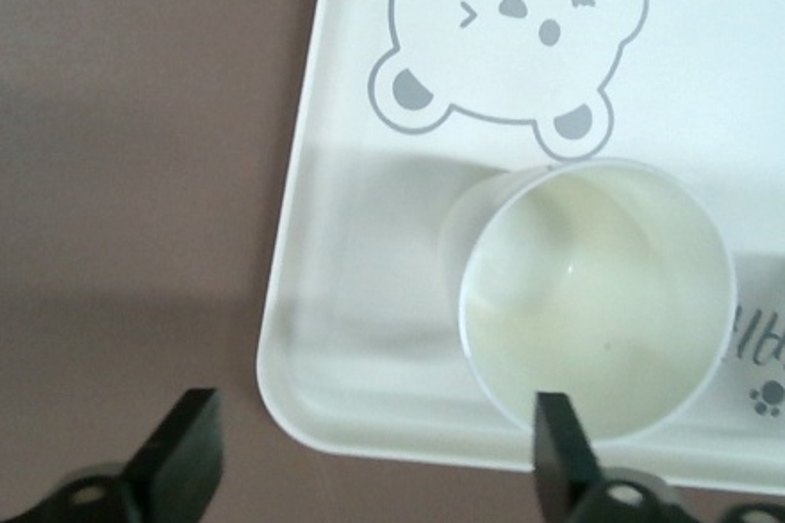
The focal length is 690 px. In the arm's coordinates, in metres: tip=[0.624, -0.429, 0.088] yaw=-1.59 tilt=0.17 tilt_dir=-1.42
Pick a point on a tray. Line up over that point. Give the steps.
Tray: pixel (527, 8)
Going straight down, the gripper lands at: (351, 337)
Gap right in the picture ≈ 0.066 m
Gap up in the picture ≈ 0.119 m
Picture right, in the arm's axes = (cos(yaw), sin(yaw)) = (cos(-1.59), sin(-1.59)) = (-0.019, -1.000)
Picture up, in the arm's axes = (-sin(yaw), cos(yaw)) = (1.000, -0.019)
Move = gap right * picture right + gap up * picture up = 0.066 * (-0.019, -1.000) + 0.119 * (1.000, -0.019) = (0.118, -0.068) m
Target = tip + move = (0.624, -0.429) + (0.118, -0.068) = (0.742, -0.497) m
Length of the move = sqrt(0.118^2 + (-0.068)^2) = 0.136 m
Already lined up (within 0.02 m)? 0.136 >= 0.02, so no
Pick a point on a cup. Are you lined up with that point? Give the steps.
Cup: pixel (589, 275)
Going straight down, the gripper lands at: (351, 337)
Gap right in the picture ≈ 0.091 m
Gap up in the picture ≈ 0.019 m
Picture right, in the arm's axes = (cos(yaw), sin(yaw)) = (cos(-1.59), sin(-1.59)) = (-0.019, -1.000)
Picture up, in the arm's axes = (-sin(yaw), cos(yaw)) = (1.000, -0.019)
Move = gap right * picture right + gap up * picture up = 0.091 * (-0.019, -1.000) + 0.019 * (1.000, -0.019) = (0.017, -0.091) m
Target = tip + move = (0.624, -0.429) + (0.017, -0.091) = (0.641, -0.520) m
Length of the move = sqrt(0.017^2 + (-0.091)^2) = 0.093 m
Lined up (within 0.02 m)? 0.093 >= 0.02, so no
